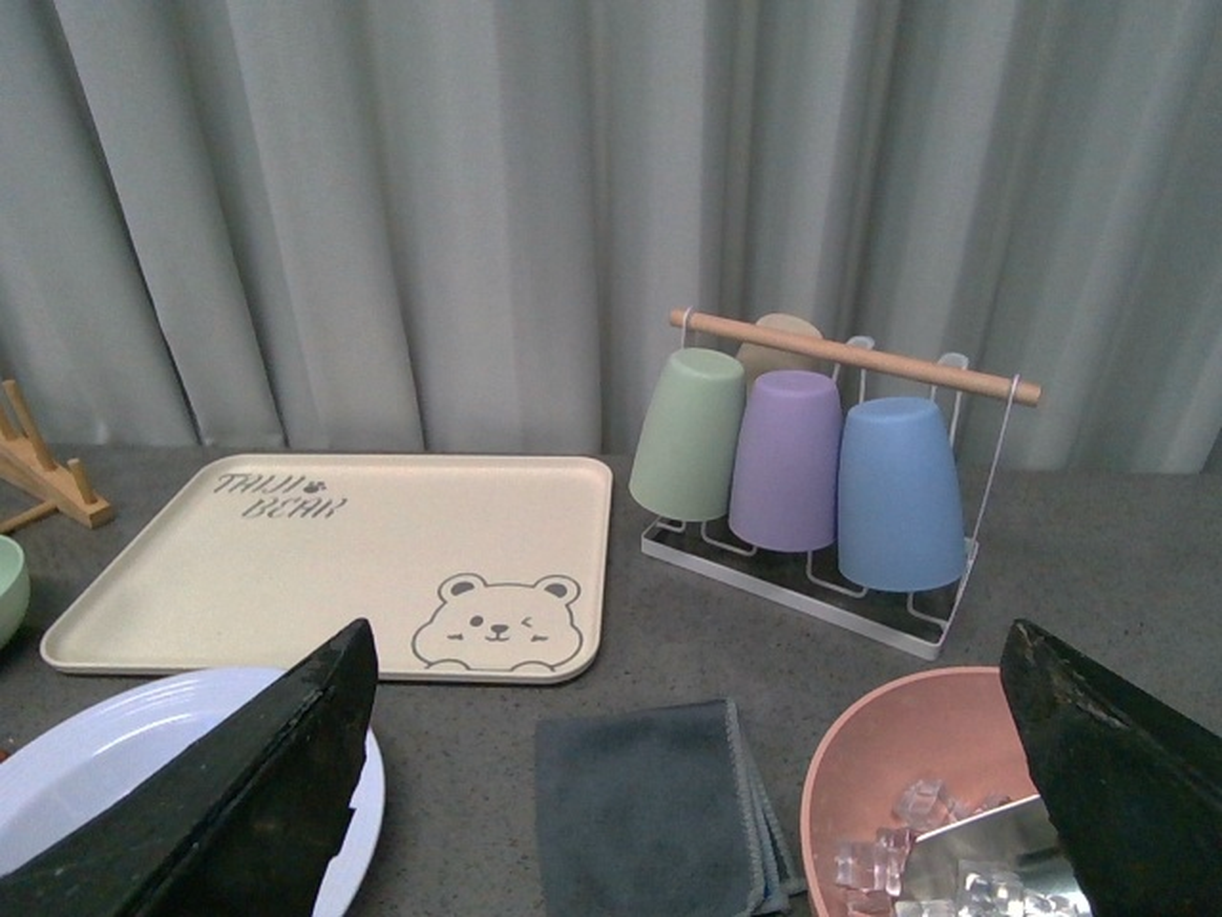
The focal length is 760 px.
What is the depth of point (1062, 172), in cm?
61.9
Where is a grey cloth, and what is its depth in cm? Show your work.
Pixel: (650, 803)
Edges: (534, 828), (770, 804)
Apparent size = sqrt((770 - 534)^2 + (828 - 804)^2) = 237 px
Real size: about 12.3 cm
Depth = focal length * real size / apparent size = 760 * 12.3 / 237 = 39.4 cm
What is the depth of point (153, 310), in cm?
69.3
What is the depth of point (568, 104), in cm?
59.2
